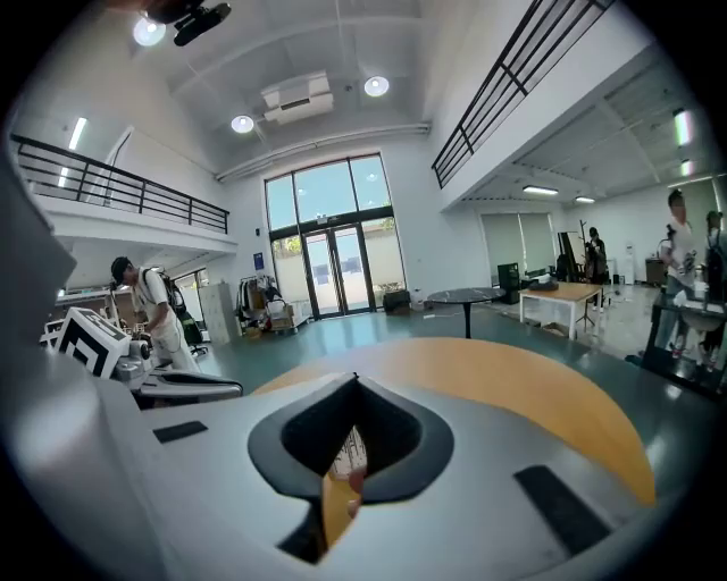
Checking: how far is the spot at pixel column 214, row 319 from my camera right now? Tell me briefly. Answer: Roughly 12.7 feet.
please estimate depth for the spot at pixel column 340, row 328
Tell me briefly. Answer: 11.4 feet from the camera.
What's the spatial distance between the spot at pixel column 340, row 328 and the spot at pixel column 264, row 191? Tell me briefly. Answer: It's about 14.0 feet.
